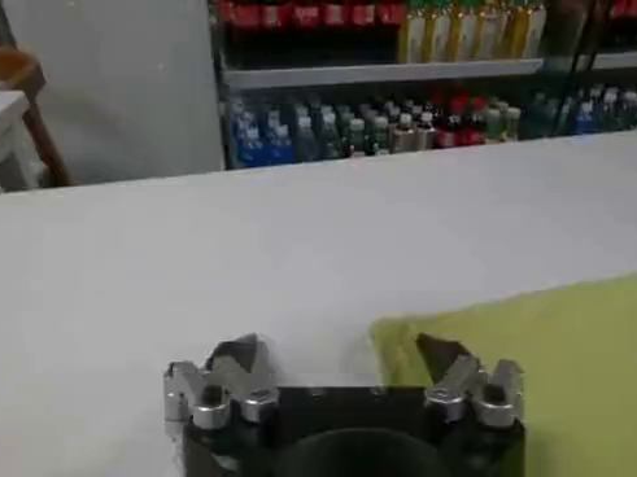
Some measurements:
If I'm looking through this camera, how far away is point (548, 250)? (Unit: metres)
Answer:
0.30
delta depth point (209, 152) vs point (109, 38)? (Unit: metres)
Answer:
0.28
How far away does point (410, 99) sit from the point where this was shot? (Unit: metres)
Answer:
1.37
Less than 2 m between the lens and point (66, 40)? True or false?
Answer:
True
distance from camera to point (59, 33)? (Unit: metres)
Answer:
1.39
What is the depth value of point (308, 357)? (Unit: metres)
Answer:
0.22
